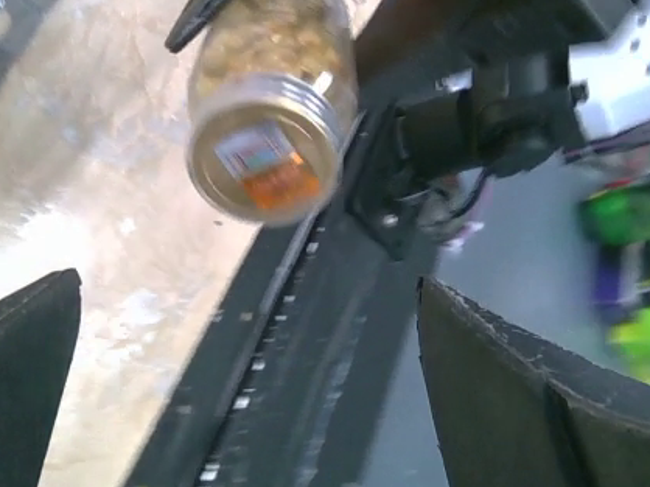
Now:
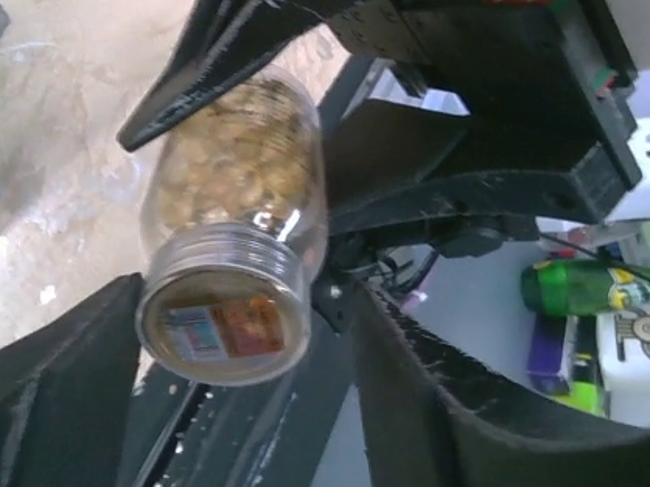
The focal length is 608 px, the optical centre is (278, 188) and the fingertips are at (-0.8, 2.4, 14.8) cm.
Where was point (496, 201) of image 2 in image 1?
[515, 49]
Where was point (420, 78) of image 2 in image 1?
out of view
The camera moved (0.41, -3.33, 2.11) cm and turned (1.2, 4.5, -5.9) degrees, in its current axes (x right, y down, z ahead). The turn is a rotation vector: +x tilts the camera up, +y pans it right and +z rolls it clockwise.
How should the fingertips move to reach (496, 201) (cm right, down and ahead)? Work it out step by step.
In image 1: (515, 49)
Lens distortion: small
Without the rotation = (515, 49) rotated by (-1.2, -4.5, 5.9) degrees = (473, 88)
Disparity in y = 88 - 201 = -113 px
Pixels from centre = 88 - 188 = -100 px
Depth = (focal length · move down - pixels from centre · move ahead) / disparity = (608 · (-3.33) - (-100) · 2.11) / (-113) = (-2024.64 - (-211)) / (-113) = -1813.64 / (-113) = 16.0 cm
Right of the camera = (x - centre x) · depth / focal length = (496 - 278) · 16.0 / 608 = 5.7 cm
Down from the camera = (y - centre y) · depth / focal length = (201 - 188) · 16.0 / 608 = 0.3 cm
From the fingertips = (right, down, depth) - fingertips = (5.7, 0.3, 16.0) - (-0.8, 2.4, 14.8) = (6.5, -2.1, 1.2) cm
Between the fingers? no
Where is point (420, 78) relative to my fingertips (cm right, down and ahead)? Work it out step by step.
In image 1: out of view, so can't triangulate
Depth ≈ 20.0 cm
Right of the camera = (x - centre x) · depth / focal length = (420 - 278) · 20.0 / 608 = 4.7 cm
Down from the camera = (y - centre y) · depth / focal length = (78 - 188) · 20.0 / 608 = -3.6 cm
From the fingertips = (right, down, depth) - fingertips = (4.7, -3.6, 20.0) - (-0.8, 2.4, 14.8) = (5.5, -6.0, 5.2) cm
Between the fingers? no
